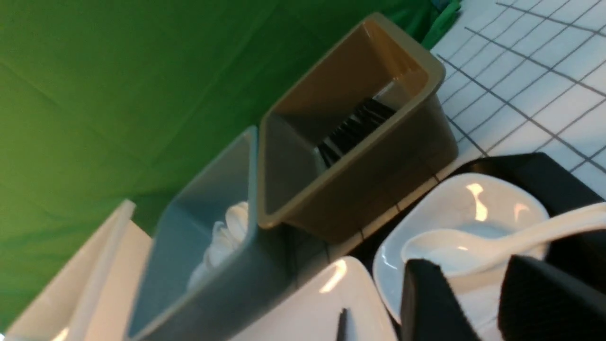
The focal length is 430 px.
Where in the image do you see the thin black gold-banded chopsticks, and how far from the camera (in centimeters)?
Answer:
The camera can't see the thin black gold-banded chopsticks from here.
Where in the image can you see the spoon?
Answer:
(455, 248)
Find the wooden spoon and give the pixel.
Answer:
I don't see a wooden spoon.
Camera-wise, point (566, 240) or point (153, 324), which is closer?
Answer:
It's point (566, 240).
